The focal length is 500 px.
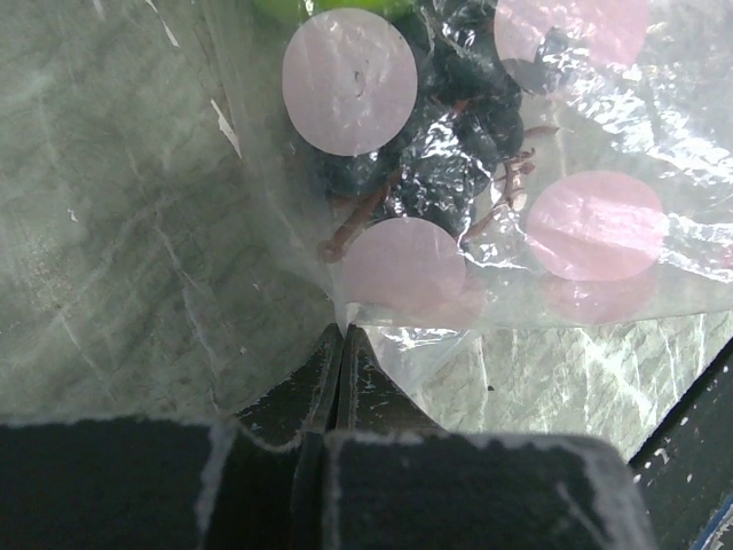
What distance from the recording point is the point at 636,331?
0.226 m

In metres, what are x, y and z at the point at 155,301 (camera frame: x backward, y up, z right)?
(-0.139, -0.008, -0.060)

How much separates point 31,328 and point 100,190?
4.0cm

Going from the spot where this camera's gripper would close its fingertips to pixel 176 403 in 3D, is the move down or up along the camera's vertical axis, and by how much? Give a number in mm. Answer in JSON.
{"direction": "down", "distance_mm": 19}

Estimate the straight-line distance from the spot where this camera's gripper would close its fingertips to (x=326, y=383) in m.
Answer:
0.052

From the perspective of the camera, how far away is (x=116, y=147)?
0.440ft

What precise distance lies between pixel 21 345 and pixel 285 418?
3.53 inches

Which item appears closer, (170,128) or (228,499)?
(228,499)

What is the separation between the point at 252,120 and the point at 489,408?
0.134 meters

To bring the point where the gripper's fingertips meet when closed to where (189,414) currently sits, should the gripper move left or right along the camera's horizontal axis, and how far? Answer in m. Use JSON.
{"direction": "left", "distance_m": 0.046}

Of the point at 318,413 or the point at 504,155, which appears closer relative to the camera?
the point at 318,413

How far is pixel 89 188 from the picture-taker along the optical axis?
5.18 inches

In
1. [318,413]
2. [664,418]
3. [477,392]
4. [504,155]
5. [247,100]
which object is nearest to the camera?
[318,413]

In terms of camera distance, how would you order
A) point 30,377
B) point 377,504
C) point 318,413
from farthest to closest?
point 30,377 > point 318,413 > point 377,504

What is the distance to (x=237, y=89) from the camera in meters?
0.146

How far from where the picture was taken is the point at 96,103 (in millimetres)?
132

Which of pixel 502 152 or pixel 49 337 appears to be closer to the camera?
pixel 502 152

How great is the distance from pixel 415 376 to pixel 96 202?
114mm

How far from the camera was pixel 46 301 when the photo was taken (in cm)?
12.8

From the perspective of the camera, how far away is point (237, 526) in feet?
0.127

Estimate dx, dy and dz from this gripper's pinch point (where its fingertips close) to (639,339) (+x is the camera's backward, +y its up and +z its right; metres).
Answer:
(-0.078, -0.012, 0.132)

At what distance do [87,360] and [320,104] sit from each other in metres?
0.094

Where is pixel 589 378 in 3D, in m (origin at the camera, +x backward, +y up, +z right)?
(-0.214, -0.045, 0.097)

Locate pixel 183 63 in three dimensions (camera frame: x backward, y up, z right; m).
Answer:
(-0.141, 0.060, -0.052)

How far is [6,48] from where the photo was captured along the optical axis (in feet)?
0.404

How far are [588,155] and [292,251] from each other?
88 mm

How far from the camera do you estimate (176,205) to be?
0.141 meters
